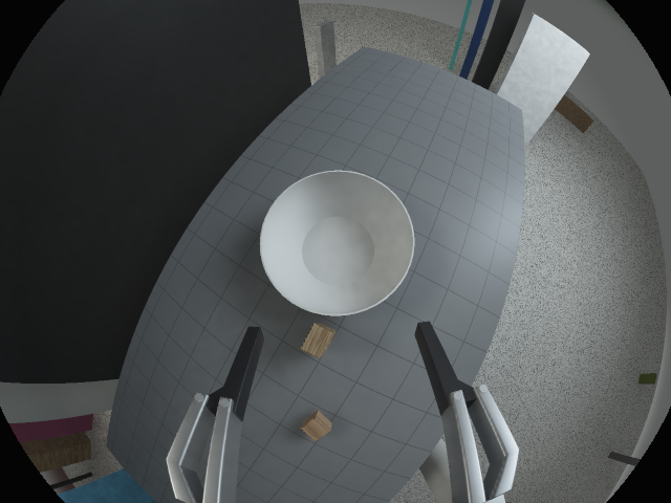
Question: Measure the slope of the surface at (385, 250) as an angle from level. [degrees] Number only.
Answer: 38

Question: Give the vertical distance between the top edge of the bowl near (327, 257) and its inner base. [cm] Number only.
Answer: 5.8

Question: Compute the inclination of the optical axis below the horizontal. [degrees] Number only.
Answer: 72

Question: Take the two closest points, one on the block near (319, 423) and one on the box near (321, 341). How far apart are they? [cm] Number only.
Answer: 8.9

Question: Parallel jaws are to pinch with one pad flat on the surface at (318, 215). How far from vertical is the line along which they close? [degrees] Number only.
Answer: 34

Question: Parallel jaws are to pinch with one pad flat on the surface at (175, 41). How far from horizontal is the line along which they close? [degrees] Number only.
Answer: 0

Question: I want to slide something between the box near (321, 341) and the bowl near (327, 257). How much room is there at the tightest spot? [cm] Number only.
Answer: 1.1

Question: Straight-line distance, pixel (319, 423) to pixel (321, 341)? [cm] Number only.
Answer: 12.6

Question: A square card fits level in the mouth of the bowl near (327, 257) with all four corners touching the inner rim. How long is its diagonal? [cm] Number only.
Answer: 18.7

